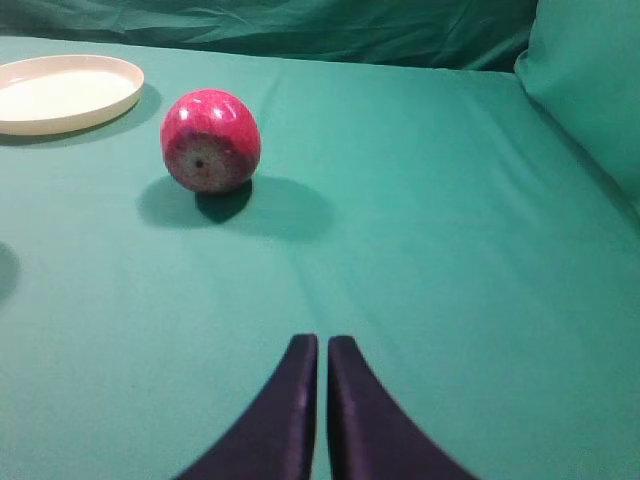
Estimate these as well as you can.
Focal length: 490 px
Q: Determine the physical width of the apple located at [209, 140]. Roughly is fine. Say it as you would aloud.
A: Seven centimetres
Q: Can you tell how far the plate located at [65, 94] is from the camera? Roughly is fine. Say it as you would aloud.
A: Fifty-five centimetres
